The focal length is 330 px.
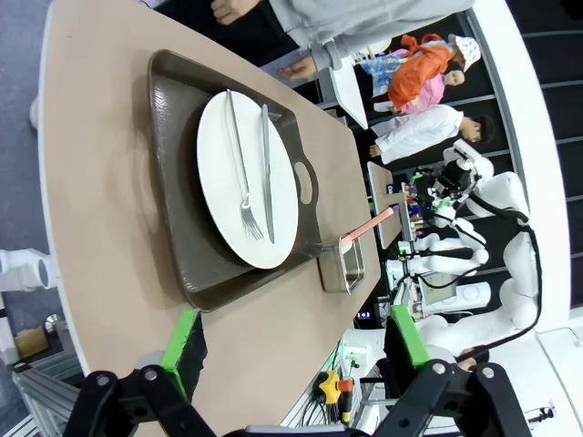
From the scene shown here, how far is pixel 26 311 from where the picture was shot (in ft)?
2.809

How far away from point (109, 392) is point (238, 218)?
34.4 centimetres

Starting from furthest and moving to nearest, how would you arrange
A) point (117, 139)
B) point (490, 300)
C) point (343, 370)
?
point (490, 300), point (343, 370), point (117, 139)

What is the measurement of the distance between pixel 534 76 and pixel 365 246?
4012 mm

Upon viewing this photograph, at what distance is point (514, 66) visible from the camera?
10.543 feet

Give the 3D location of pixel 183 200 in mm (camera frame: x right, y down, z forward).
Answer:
(-117, -25, 349)

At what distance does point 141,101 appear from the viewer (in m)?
0.312

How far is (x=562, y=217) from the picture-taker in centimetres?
331.1

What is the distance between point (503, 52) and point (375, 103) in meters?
2.616

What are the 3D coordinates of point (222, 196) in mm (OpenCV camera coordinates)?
(-82, -33, 393)

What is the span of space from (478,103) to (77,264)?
4.550m

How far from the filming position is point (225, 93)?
0.419 meters

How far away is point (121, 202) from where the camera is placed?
0.277 m

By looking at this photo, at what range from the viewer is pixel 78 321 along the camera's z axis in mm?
216

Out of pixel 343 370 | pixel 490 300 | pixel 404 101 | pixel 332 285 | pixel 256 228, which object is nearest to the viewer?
pixel 256 228

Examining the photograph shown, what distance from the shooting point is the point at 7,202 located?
2.783ft

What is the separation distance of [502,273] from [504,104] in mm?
2360

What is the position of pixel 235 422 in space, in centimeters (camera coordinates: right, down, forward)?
(-6.8, 24.7, 35.5)

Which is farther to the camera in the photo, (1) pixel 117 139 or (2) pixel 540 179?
(2) pixel 540 179

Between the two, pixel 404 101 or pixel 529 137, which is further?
pixel 529 137

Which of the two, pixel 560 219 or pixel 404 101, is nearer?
pixel 404 101

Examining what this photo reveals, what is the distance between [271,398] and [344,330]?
1.226ft

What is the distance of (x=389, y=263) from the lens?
90.39 inches
